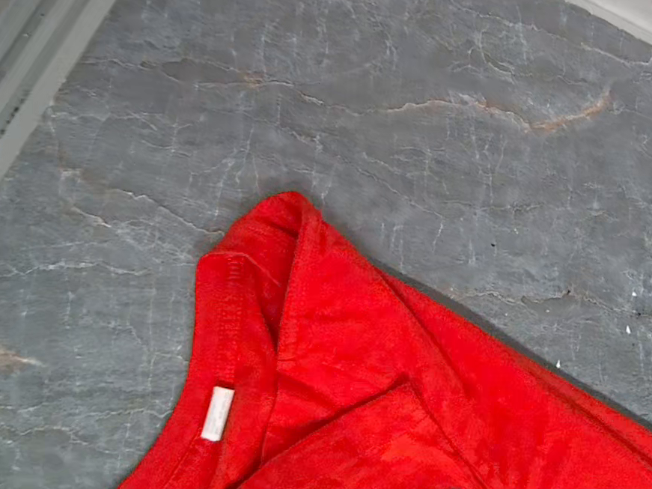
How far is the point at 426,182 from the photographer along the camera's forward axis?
33.4 centimetres

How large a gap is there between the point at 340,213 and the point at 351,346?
0.080 m

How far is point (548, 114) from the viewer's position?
0.359 m

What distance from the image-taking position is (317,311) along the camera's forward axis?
294 millimetres

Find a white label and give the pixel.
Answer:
[220, 413]

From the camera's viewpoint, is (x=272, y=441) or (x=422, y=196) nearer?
(x=272, y=441)

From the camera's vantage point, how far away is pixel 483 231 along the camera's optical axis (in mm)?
332

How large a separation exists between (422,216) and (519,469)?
0.503 feet

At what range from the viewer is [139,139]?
315 mm

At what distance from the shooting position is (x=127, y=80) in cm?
32.3

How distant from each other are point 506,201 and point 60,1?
33.6cm

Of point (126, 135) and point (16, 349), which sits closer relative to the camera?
point (16, 349)

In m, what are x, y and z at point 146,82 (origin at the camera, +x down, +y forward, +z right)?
(-0.096, 0.324, -0.113)

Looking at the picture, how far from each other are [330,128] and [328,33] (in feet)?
0.220

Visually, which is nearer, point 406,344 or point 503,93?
point 406,344

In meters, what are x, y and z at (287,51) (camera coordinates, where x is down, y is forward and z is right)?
(-0.123, 0.343, -0.025)

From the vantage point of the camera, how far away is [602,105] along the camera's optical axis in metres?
0.368

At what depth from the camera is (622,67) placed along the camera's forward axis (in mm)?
379
